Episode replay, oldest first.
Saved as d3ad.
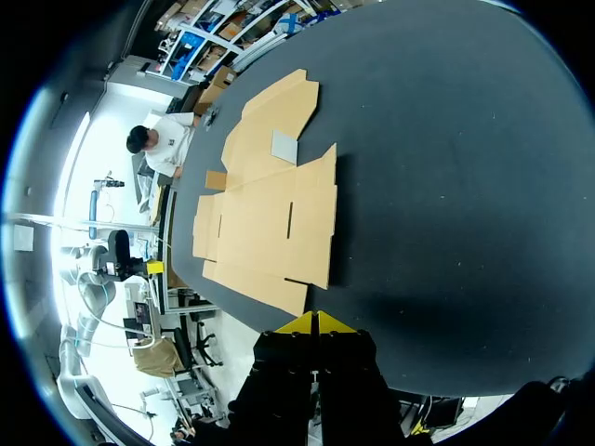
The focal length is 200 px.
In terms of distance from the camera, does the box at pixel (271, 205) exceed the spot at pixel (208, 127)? No
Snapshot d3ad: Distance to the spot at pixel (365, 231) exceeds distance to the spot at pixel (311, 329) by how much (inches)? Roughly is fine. Approximately 4 inches
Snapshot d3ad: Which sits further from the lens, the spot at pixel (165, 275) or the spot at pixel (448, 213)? The spot at pixel (165, 275)
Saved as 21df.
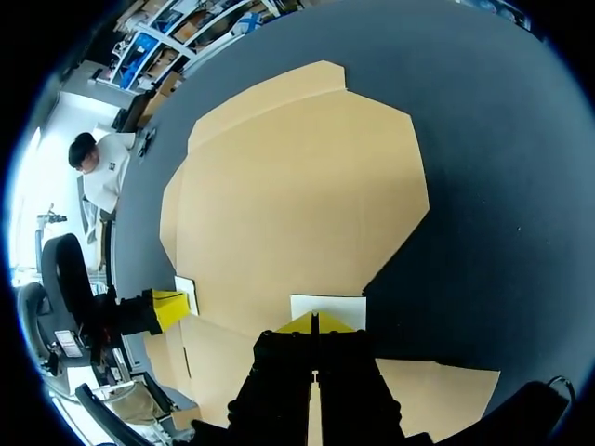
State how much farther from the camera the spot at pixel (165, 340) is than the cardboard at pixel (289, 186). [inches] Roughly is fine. Approximately 2 inches
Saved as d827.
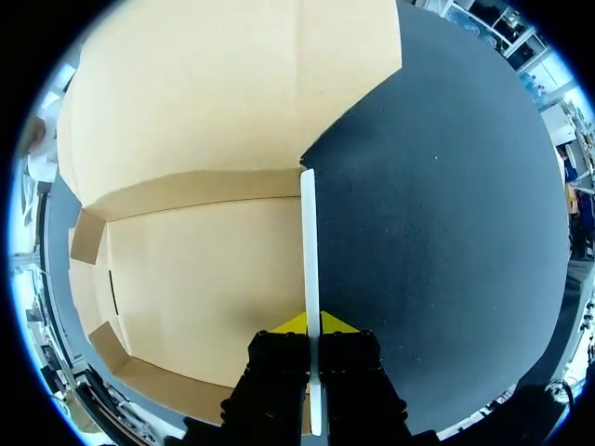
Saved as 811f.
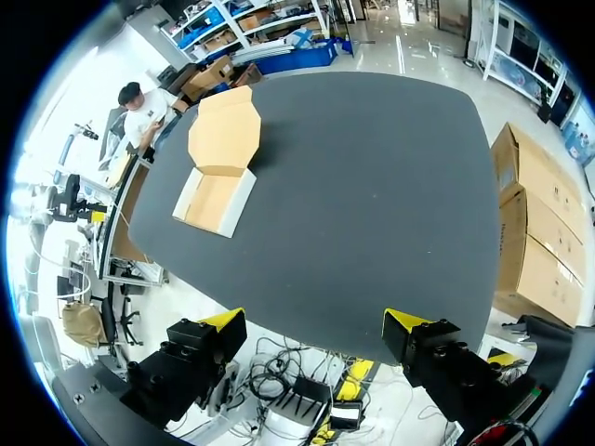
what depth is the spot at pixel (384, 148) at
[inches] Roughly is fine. Approximately 13 inches
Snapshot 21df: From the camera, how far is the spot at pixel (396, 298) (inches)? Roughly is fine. Approximately 4 inches
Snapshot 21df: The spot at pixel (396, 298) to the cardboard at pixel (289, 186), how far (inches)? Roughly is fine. Approximately 4 inches
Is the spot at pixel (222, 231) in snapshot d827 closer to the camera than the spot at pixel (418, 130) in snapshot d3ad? Yes
